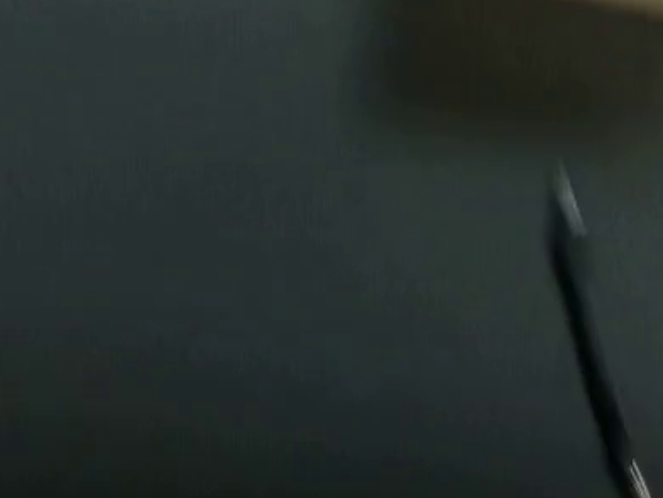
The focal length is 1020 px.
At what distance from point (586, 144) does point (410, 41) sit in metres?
0.09

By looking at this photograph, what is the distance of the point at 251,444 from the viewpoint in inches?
13.62

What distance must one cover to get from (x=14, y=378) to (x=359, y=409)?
11.6cm

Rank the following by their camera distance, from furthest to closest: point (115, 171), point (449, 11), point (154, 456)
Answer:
point (449, 11), point (115, 171), point (154, 456)

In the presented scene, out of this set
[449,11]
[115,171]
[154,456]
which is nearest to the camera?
[154,456]

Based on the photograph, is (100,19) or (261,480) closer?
(261,480)

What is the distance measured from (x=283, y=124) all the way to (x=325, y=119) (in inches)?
0.74

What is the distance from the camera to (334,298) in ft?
1.26

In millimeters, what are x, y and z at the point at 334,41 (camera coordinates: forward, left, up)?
(464, -1, 94)

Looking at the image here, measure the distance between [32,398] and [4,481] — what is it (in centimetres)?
2.9

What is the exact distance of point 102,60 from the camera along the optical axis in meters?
0.43

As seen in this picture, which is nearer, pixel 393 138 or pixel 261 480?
pixel 261 480

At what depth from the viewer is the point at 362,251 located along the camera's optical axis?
0.40 meters

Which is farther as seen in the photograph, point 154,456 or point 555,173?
point 555,173

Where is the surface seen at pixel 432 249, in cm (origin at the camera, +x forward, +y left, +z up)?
(40.6, -4.0, 0.0)

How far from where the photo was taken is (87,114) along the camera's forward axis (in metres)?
0.41

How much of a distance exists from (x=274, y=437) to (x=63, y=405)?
0.07m

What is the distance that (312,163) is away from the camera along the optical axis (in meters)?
0.42

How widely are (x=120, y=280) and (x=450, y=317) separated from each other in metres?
0.12

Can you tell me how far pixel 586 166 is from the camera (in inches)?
17.63

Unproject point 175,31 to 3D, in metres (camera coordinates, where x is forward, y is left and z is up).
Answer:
(0.450, 0.068, 0.095)

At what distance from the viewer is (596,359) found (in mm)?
391

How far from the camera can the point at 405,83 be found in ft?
1.50
